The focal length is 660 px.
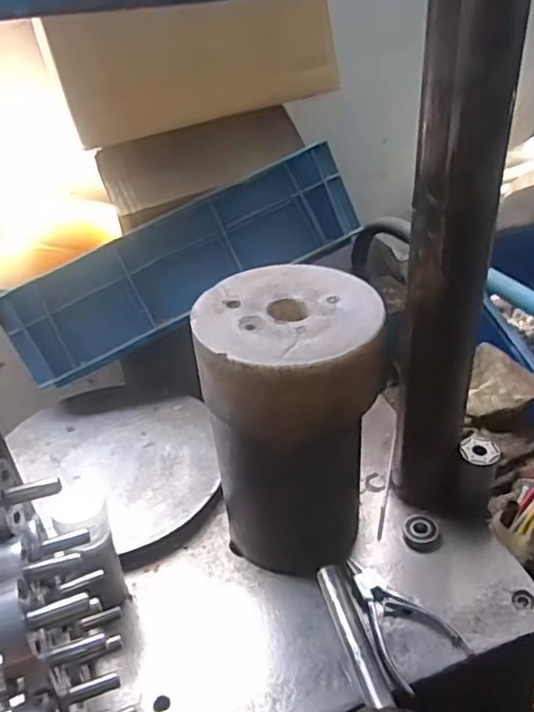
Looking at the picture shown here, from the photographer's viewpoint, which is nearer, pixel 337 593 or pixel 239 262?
pixel 337 593

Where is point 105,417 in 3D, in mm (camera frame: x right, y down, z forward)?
(-190, 74, 778)

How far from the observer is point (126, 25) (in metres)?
0.737

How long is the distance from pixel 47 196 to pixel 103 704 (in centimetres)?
70.7

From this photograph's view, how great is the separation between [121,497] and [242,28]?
531 mm

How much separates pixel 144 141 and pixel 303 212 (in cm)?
20.4

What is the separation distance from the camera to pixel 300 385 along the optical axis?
45.8cm

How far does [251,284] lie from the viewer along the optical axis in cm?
54.3

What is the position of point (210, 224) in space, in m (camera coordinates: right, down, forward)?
(-0.064, -0.150, 0.773)

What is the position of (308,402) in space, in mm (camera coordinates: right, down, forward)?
(30, 34, 470)

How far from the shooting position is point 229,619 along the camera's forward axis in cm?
57.8

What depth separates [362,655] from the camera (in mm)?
499

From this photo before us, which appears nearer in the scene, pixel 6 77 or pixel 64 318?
pixel 64 318

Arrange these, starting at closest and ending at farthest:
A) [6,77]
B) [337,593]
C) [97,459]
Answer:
[337,593], [97,459], [6,77]

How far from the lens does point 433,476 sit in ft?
2.102

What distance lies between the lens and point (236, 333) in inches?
19.14

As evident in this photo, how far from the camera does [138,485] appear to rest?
68.7cm

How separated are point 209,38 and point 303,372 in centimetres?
48.3

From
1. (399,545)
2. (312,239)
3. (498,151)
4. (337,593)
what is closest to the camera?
(498,151)

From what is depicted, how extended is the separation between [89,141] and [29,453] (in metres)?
0.355

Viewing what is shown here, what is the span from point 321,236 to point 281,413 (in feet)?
1.209

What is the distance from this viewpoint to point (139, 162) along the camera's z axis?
796mm
